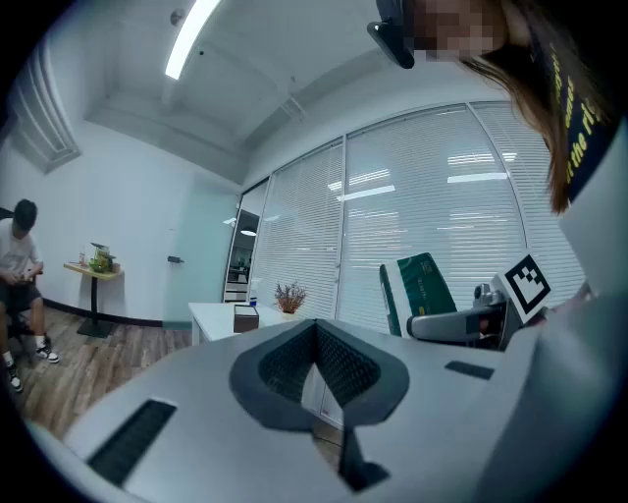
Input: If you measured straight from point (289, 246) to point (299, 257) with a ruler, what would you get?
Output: Straight line: 0.6 ft.
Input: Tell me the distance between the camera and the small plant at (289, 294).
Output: Maybe 3.0 ft.
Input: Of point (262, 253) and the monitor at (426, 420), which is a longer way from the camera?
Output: There isn't a monitor in this view.
